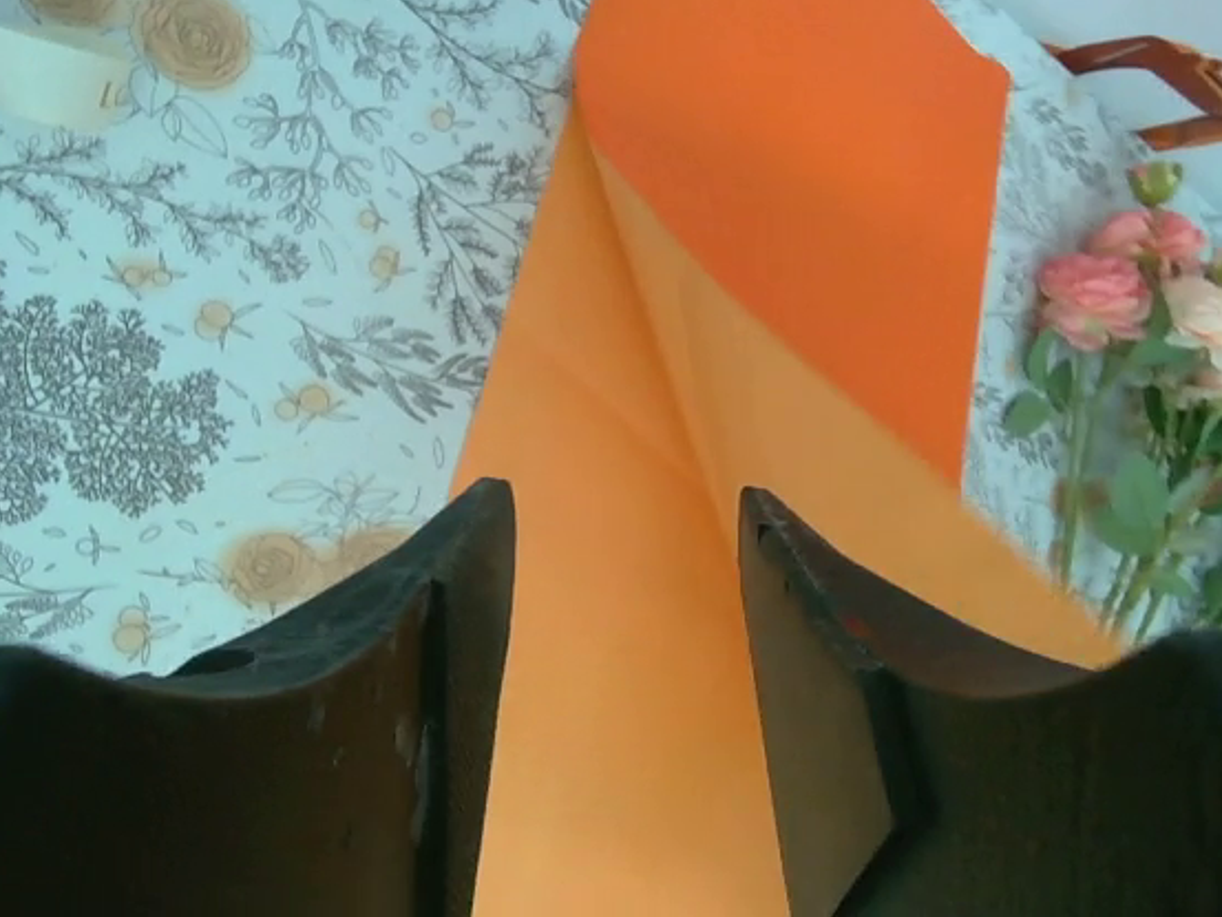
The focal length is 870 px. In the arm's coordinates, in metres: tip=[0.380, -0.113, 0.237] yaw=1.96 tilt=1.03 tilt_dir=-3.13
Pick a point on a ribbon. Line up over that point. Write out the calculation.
Ribbon: at (18, 62)
Spot straight below the gripper: (329, 463)
Error right in the image ≈ -0.105 m
Error up in the image ≈ 0.128 m
Image right, in the arm's axes = (cos(yaw), sin(yaw)) = (cos(1.96), sin(1.96)) = (-0.379, 0.925)
Image up, in the arm's axes = (-sin(yaw), cos(yaw)) = (-0.925, -0.379)
Move = error right * image right + error up * image up = -0.105 * (-0.379, 0.925) + 0.128 * (-0.925, -0.379) = (-0.079, -0.146) m
New position = tip + move = (0.380, -0.113) + (-0.079, -0.146) = (0.301, -0.259) m
Distance to move = sqrt((-0.079)^2 + (-0.146)^2) = 0.166 m
Lined up before the move (within 0.02 m)? 0.166 >= 0.02, so no
